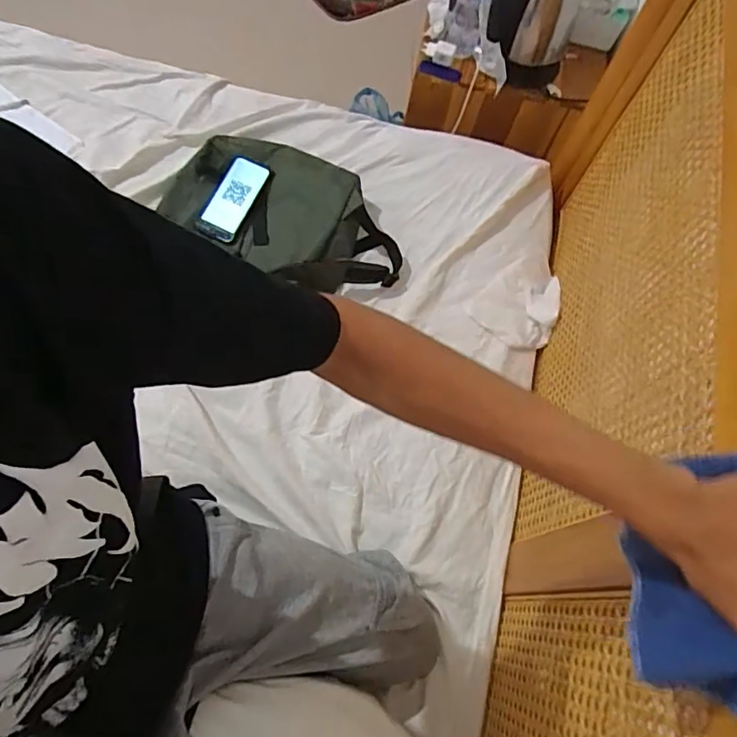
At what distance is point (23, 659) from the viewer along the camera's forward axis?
0.330 meters

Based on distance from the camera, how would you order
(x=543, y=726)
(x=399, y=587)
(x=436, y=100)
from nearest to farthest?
(x=543, y=726), (x=399, y=587), (x=436, y=100)

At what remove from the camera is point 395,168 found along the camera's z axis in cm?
103.9

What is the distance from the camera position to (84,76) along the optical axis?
3.535 feet

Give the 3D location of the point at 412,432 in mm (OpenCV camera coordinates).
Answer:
(66, 98, 840)

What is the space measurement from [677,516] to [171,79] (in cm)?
118.0

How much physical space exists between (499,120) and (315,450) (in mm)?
815

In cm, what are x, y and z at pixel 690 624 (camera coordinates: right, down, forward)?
(18.7, 15.0, 32.7)

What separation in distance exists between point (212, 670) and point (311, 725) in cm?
12.2

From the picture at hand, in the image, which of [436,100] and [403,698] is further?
[436,100]

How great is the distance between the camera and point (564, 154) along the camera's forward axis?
1.068 meters

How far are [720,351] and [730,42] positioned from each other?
388mm

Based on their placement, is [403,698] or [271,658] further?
[403,698]

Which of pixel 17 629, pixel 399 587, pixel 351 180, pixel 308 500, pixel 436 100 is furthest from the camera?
pixel 436 100

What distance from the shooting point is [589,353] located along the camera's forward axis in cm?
74.1

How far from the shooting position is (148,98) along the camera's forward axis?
1092mm

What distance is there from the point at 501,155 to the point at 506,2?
0.262 metres

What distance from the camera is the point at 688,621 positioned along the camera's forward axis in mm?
328

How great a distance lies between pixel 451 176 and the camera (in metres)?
1.037

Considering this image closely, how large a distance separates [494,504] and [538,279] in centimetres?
40.8

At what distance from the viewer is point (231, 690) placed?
1.904 ft

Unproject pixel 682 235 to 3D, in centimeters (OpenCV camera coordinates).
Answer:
(31.9, -13.6, 57.1)

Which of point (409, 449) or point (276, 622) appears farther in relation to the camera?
point (409, 449)
